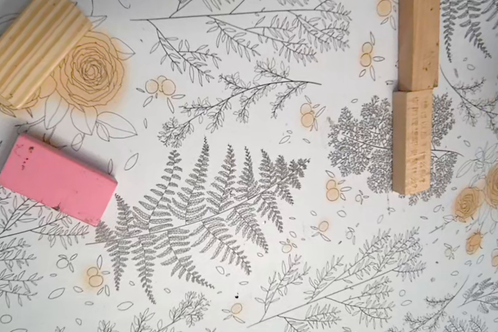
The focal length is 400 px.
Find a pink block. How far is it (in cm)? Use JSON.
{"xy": [40, 174], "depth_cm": 22.3}
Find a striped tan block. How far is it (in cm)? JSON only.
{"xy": [16, 65], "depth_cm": 21.0}
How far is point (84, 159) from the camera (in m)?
0.24
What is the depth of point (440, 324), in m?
0.37
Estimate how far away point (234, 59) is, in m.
0.26
